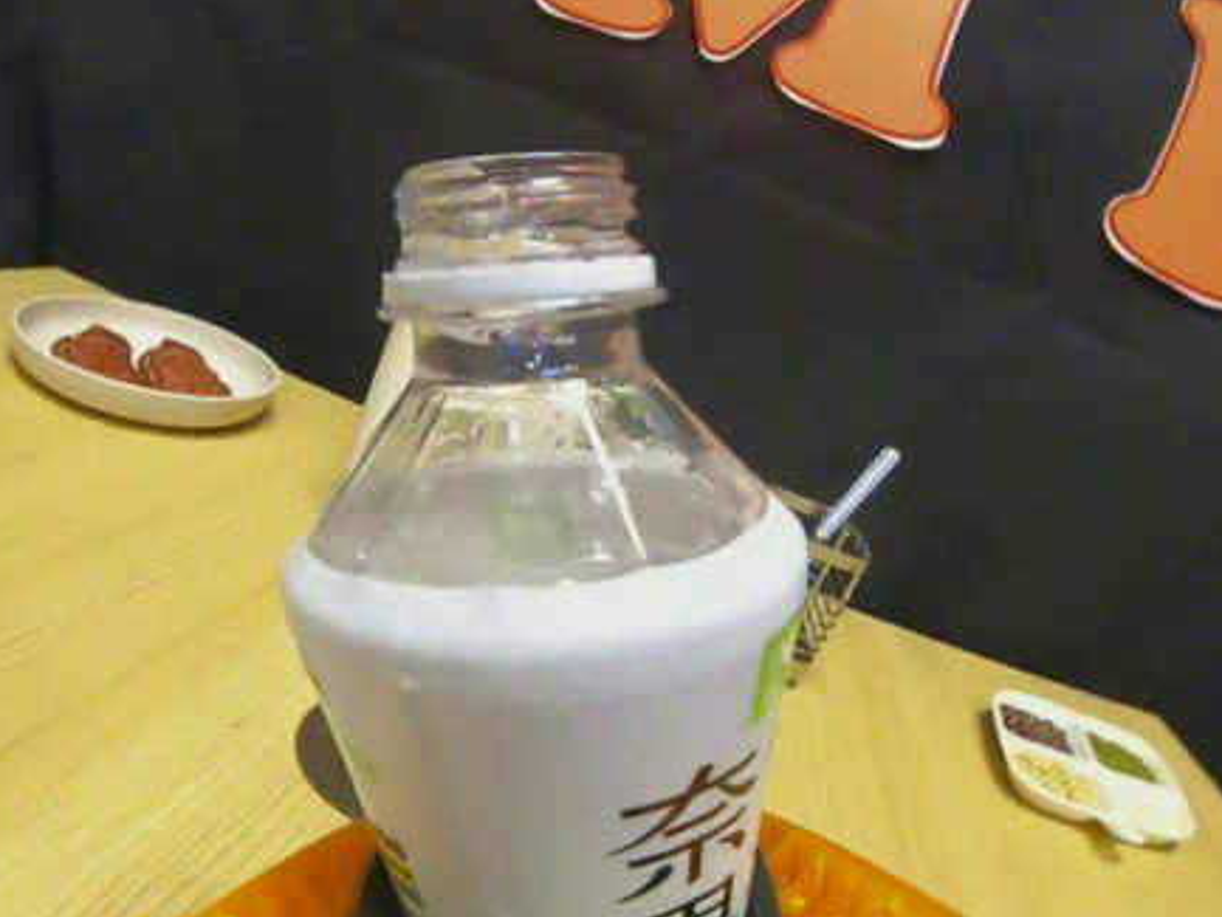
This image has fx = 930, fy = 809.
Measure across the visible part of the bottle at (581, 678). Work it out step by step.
Actual size ≈ 4.9 cm
Opposite edges: (298, 642), (774, 703)
Size in pixels = √((774 - 298)² + (703 - 642)²) = 480 px
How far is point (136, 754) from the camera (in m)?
0.254
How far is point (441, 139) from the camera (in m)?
0.723
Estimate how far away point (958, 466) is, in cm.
69.2
